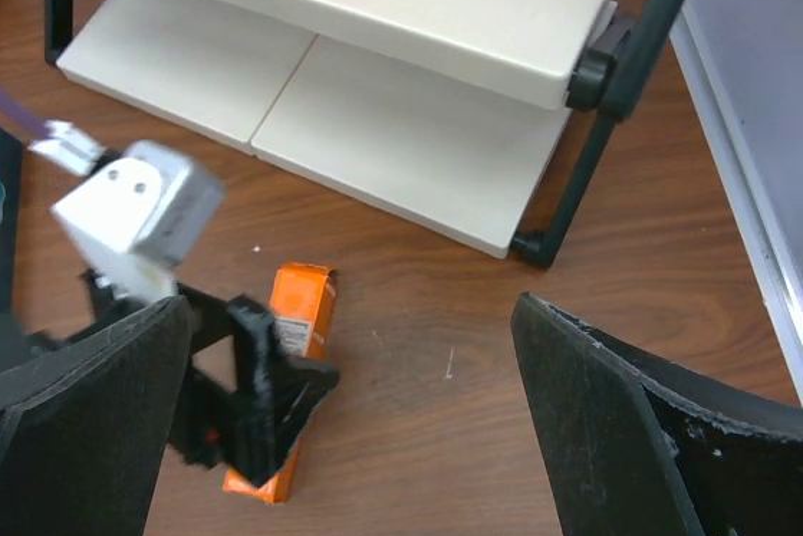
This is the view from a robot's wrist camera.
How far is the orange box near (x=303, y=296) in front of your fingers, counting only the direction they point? 15.2 centimeters or so.
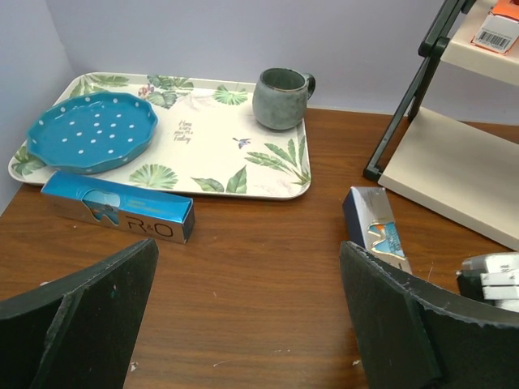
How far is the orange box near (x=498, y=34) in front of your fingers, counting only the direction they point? 25.6 centimeters or so.
